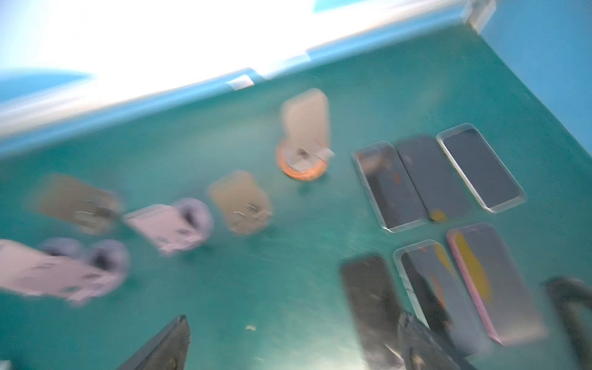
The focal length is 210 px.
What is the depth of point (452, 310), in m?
0.292
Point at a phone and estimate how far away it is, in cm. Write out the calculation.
Pixel: (393, 197)
Endpoints: (372, 144), (407, 228)
Apparent size = √((407 − 372)² + (228 − 144)²) = 91 px
True size ≈ 15.7 cm
Distance from the camera = focal length × true size / apparent size = 210 × 15.7 / 91 = 36.2 cm
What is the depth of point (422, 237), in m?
0.330
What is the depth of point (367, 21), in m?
0.388
